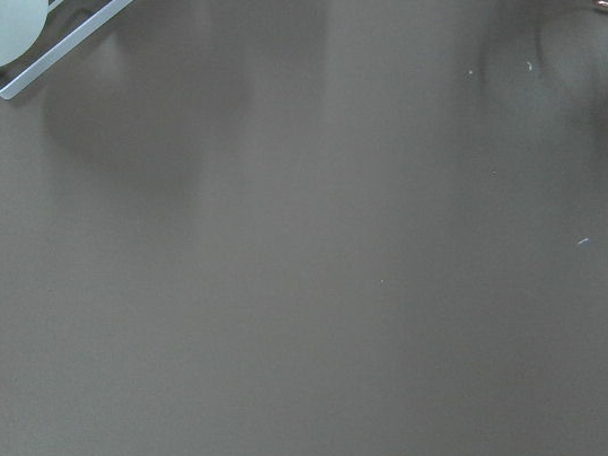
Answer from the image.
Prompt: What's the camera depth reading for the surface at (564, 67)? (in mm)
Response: 400 mm.

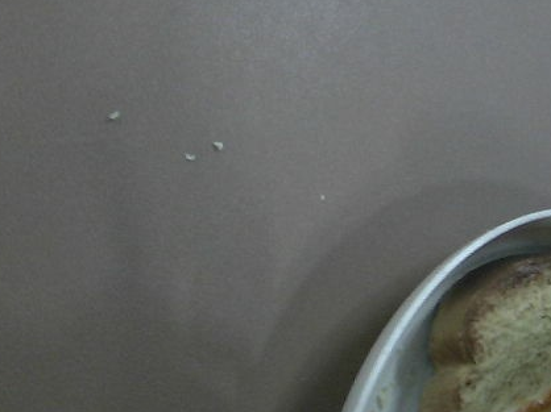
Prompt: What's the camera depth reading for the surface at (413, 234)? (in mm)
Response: 197 mm.

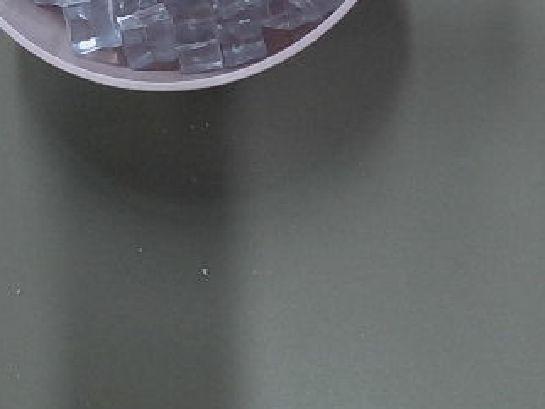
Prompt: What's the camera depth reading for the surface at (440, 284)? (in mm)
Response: 391 mm.

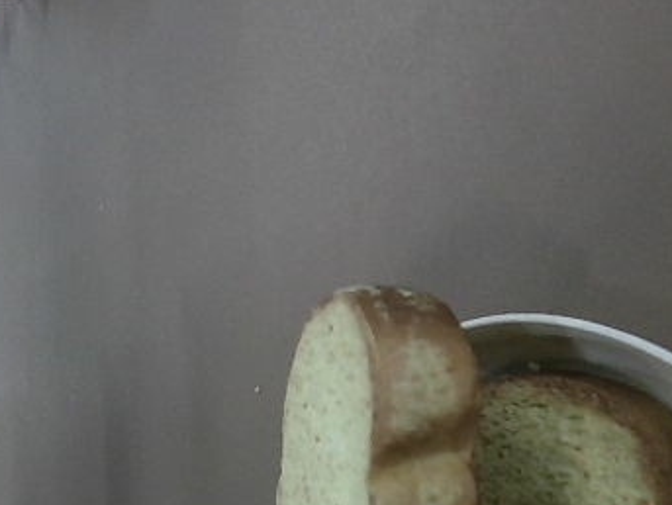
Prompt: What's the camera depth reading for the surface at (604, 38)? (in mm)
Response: 236 mm.

